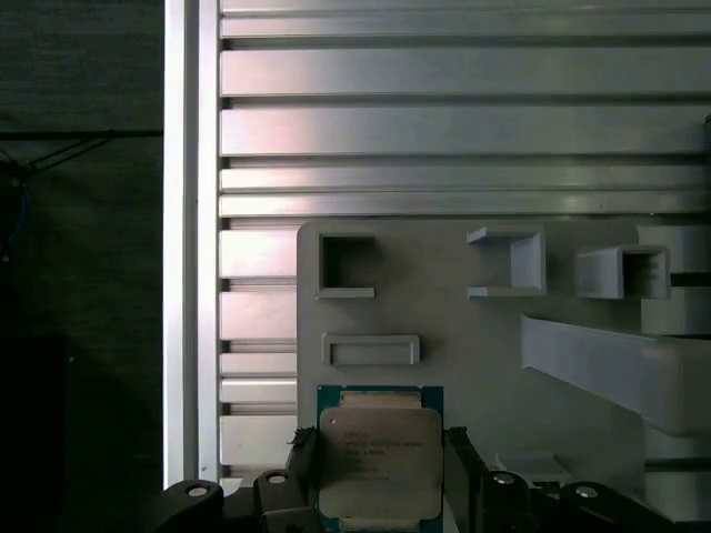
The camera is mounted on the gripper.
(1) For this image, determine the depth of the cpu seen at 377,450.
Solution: about 6.0 inches
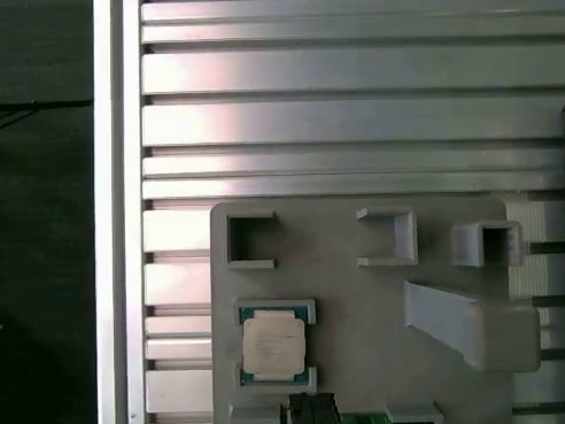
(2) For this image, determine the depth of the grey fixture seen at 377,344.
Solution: about 12.9 inches
